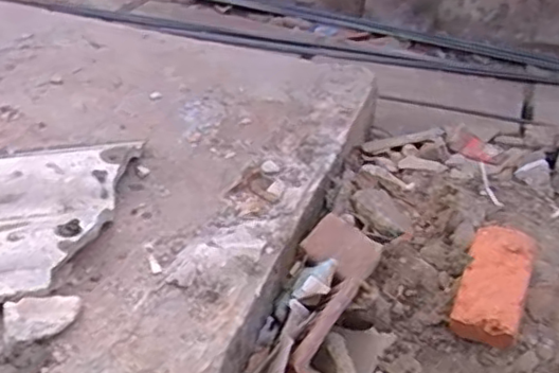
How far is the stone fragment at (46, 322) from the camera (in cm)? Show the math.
Opposite edges: (2, 311), (81, 306)
Physical size ~ 8.3 cm
Size in the image = sqrt((81 - 2)**2 + (311 - 306)**2) = 79 px
Focal length ~ 670 px
Depth = focal length * physical size / size in the image = 670 * 8.3 / 79 = 70.4 cm
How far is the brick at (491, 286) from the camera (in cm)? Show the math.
Opposite edges: (510, 228), (479, 342)
Physical size ~ 15.2 cm
Size in the image = sqrt((510 - 479)**2 + (342 - 228)**2) = 118 px
Depth = focal length * physical size / size in the image = 670 * 15.2 / 118 = 86.3 cm
